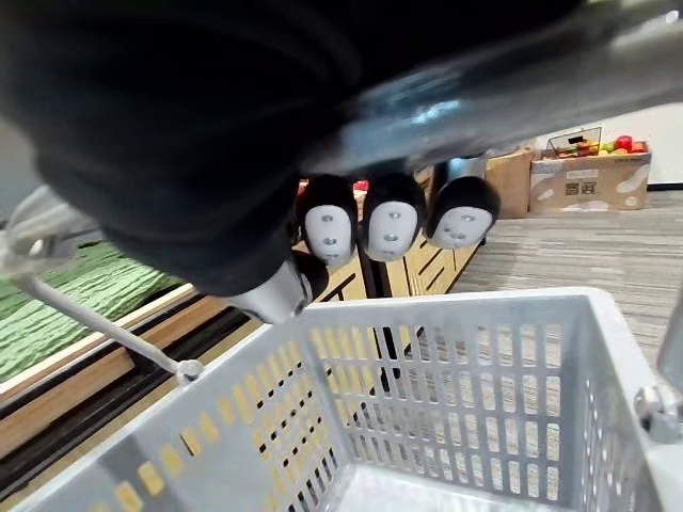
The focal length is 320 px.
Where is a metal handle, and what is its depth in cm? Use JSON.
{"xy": [501, 91], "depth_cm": 5.6}
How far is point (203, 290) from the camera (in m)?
0.082
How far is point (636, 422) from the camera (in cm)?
10.7
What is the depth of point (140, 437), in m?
0.198
